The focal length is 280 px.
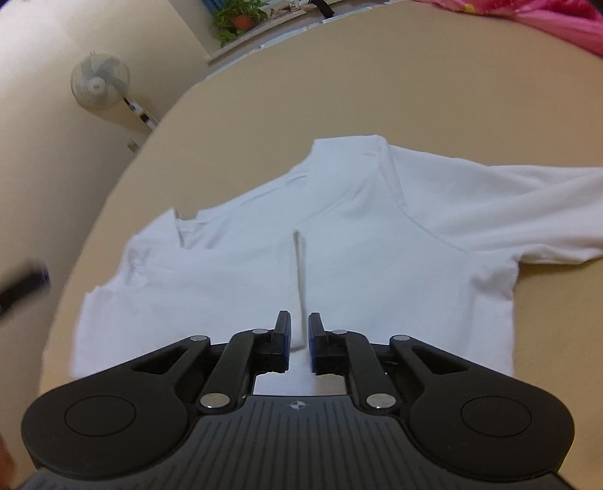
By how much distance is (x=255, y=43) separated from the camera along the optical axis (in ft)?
4.950

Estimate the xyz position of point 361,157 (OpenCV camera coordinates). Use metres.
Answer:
(0.063, -0.100, 0.277)

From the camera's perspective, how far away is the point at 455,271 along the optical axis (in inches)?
6.16

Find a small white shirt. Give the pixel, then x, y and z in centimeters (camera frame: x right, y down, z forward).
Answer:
(339, 234), at (3.4, -1.7, 24.3)

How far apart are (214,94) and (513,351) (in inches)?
40.45

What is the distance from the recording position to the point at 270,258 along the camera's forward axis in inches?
10.48

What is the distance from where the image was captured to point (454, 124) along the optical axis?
0.272m

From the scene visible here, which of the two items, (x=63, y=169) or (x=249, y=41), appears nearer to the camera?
(x=63, y=169)

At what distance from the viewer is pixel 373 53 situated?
489 mm

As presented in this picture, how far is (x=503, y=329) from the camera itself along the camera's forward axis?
12.9 centimetres

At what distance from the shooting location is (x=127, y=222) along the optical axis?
0.537 metres

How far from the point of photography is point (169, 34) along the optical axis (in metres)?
1.363

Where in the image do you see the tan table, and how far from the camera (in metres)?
(339, 87), 0.440 metres

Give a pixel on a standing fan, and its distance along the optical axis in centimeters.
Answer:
(100,81), 126.6 centimeters

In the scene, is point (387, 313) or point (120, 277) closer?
point (387, 313)

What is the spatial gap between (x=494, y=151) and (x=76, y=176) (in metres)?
2.092

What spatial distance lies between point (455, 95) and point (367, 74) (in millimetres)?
194

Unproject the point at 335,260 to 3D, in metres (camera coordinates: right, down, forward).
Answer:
(0.028, 0.005, 0.231)

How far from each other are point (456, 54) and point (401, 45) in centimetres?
15.2

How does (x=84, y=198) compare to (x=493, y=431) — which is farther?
(x=84, y=198)
